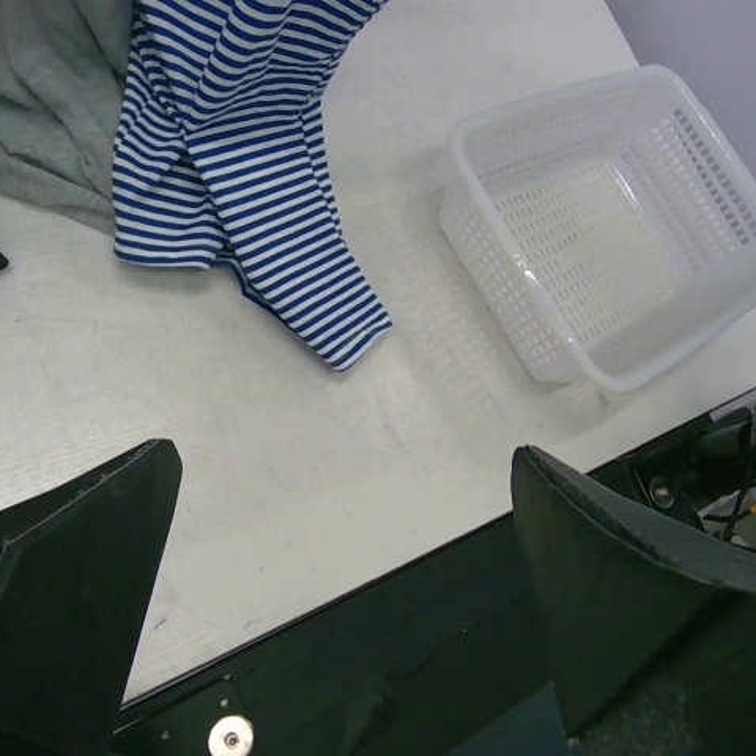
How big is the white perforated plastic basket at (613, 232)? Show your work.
Actual span: about 26.7 cm
Edge pixels: (532, 97), (689, 352)
Span in pixels = sqrt((689 - 532)^2 + (352 - 97)^2) = 299 px
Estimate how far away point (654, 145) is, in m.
0.694
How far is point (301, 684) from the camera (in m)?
0.431
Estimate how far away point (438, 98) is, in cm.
66.3
